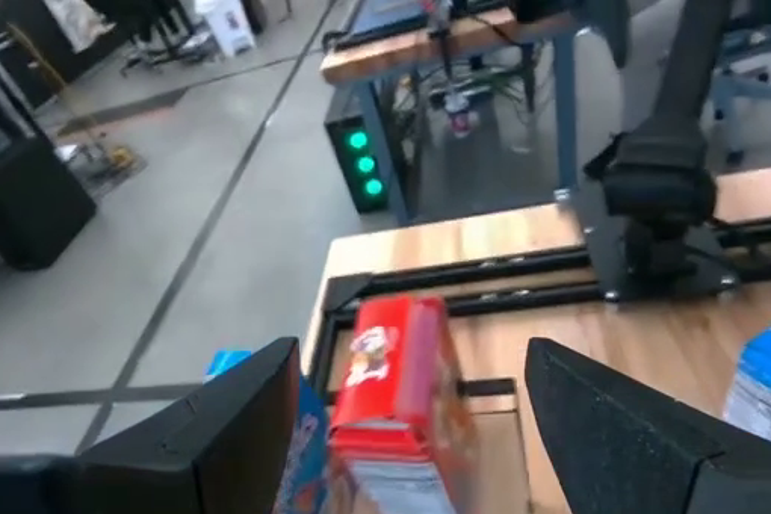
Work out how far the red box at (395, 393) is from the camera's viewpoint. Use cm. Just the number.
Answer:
18.8
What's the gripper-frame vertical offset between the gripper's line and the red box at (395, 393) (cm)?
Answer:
down 5.1
